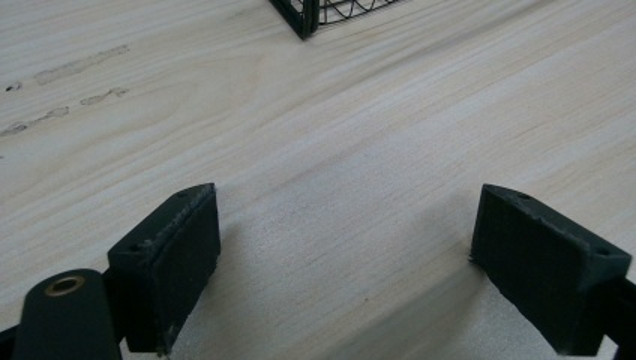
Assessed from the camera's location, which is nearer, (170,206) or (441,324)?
(170,206)

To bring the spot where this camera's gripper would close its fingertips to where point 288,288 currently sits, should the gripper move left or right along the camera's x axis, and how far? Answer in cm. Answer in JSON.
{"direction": "left", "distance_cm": 1.9}

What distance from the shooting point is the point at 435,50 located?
15.4 centimetres

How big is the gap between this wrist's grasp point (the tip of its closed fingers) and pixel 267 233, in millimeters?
29

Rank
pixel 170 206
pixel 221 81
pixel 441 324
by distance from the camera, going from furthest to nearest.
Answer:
pixel 221 81 → pixel 441 324 → pixel 170 206

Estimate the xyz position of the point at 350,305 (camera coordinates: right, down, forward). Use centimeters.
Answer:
(1.0, 3.9, 10.3)

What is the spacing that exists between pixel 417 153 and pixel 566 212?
5.5cm

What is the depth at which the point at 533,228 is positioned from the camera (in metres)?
0.07

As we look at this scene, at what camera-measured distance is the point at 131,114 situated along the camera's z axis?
138 millimetres

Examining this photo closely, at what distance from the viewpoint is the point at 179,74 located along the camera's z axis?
15.0 centimetres

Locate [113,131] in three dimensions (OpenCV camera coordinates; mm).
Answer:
(-85, -20, 135)

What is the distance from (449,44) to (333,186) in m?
0.10

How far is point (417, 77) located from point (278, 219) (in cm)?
9.0

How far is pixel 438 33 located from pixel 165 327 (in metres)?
0.17

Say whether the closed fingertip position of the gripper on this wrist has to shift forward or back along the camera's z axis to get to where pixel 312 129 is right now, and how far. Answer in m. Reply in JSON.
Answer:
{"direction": "forward", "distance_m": 0.021}

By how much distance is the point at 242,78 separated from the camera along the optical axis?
0.485 ft

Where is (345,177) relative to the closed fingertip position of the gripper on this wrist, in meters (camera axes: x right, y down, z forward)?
(0.001, -0.008, 0.010)

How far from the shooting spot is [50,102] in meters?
0.14

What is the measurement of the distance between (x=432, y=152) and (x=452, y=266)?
0.04 meters

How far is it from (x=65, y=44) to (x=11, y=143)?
5.9 cm

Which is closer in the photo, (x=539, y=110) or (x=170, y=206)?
(x=170, y=206)

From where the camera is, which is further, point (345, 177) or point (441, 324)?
point (345, 177)

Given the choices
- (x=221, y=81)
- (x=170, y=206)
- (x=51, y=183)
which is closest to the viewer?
(x=170, y=206)

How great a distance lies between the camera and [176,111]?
140mm

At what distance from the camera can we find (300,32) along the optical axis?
159 millimetres

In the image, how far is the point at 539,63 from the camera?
14.9 centimetres

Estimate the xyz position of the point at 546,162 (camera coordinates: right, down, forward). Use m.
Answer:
(0.088, -0.007, 0.124)
